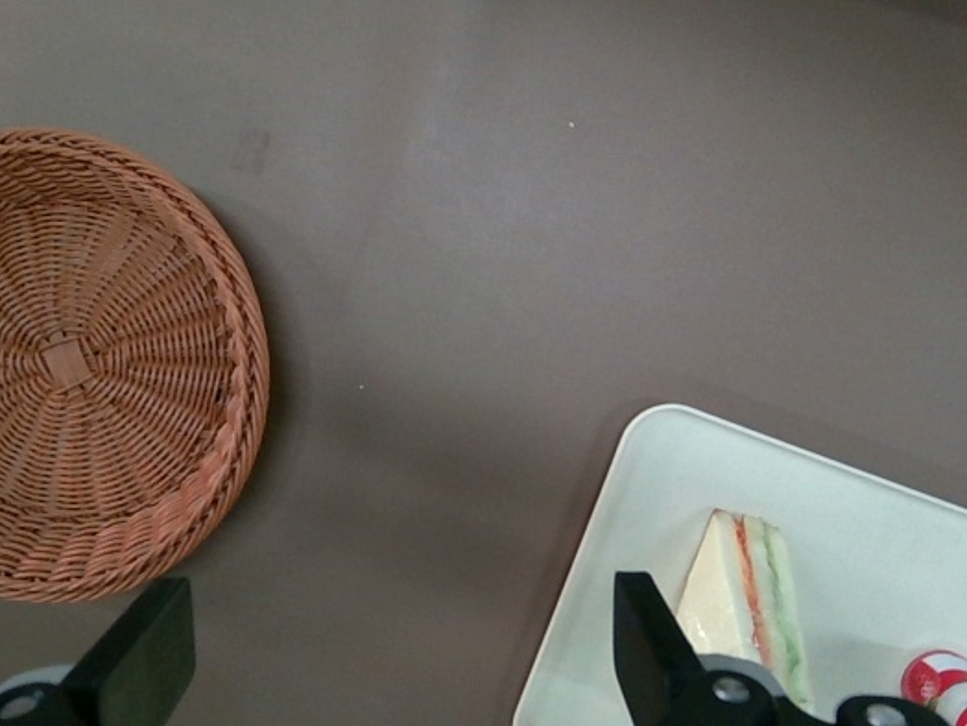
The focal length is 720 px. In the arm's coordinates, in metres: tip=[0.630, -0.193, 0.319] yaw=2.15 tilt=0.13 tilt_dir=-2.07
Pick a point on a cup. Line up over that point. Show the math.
Cup: at (962, 691)
Going straight down, the gripper lands at: (460, 374)
Offset right in the image: about 0.299 m
Offset up in the image: about -0.187 m
Image right, in the arm's axes = (cos(yaw), sin(yaw)) = (cos(2.15), sin(2.15)) = (-0.547, 0.837)
Image up, in the arm's axes = (-sin(yaw), cos(yaw)) = (-0.837, -0.547)
Move = offset right * image right + offset up * image up = 0.299 * (-0.547, 0.837) + (-0.187) * (-0.837, -0.547) = (-0.007, 0.353) m
Target = tip + move = (0.630, -0.193) + (-0.007, 0.353) = (0.623, 0.160) m
Length of the move = sqrt((-0.007)^2 + 0.353^2) = 0.353 m
Lined up already (within 0.02 m)? 0.353 >= 0.02, so no
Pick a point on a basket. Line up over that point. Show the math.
Basket: at (48, 357)
Going straight down, the gripper lands at: (460, 374)
Offset right in the image: about -0.282 m
Offset up in the image: about 0.015 m
Image right, in the arm's axes = (cos(yaw), sin(yaw)) = (cos(2.15), sin(2.15)) = (-0.547, 0.837)
Image up, in the arm's axes = (-sin(yaw), cos(yaw)) = (-0.837, -0.547)
Move = offset right * image right + offset up * image up = -0.282 * (-0.547, 0.837) + 0.015 * (-0.837, -0.547) = (0.142, -0.244) m
Target = tip + move = (0.630, -0.193) + (0.142, -0.244) = (0.772, -0.437) m
Length of the move = sqrt(0.142^2 + (-0.244)^2) = 0.282 m
Lined up already (within 0.02 m)? 0.282 >= 0.02, so no
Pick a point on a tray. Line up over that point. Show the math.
Tray: at (632, 516)
Going straight down, the gripper lands at: (460, 374)
Offset right in the image: about 0.112 m
Offset up in the image: about -0.095 m
Image right, in the arm's axes = (cos(yaw), sin(yaw)) = (cos(2.15), sin(2.15)) = (-0.547, 0.837)
Image up, in the arm's axes = (-sin(yaw), cos(yaw)) = (-0.837, -0.547)
Move = offset right * image right + offset up * image up = 0.112 * (-0.547, 0.837) + (-0.095) * (-0.837, -0.547) = (0.018, 0.146) m
Target = tip + move = (0.630, -0.193) + (0.018, 0.146) = (0.648, -0.047) m
Length of the move = sqrt(0.018^2 + 0.146^2) = 0.147 m
Lined up already (within 0.02 m)? 0.147 >= 0.02, so no
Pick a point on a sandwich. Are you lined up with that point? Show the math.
Sandwich: at (752, 588)
Going straight down, the gripper lands at: (460, 374)
Offset right in the image: about 0.176 m
Offset up in the image: about -0.126 m
Image right, in the arm's axes = (cos(yaw), sin(yaw)) = (cos(2.15), sin(2.15)) = (-0.547, 0.837)
Image up, in the arm's axes = (-sin(yaw), cos(yaw)) = (-0.837, -0.547)
Move = offset right * image right + offset up * image up = 0.176 * (-0.547, 0.837) + (-0.126) * (-0.837, -0.547) = (0.009, 0.216) m
Target = tip + move = (0.630, -0.193) + (0.009, 0.216) = (0.639, 0.023) m
Length of the move = sqrt(0.009^2 + 0.216^2) = 0.216 m
Lined up (within 0.02 m)? 0.216 >= 0.02, so no
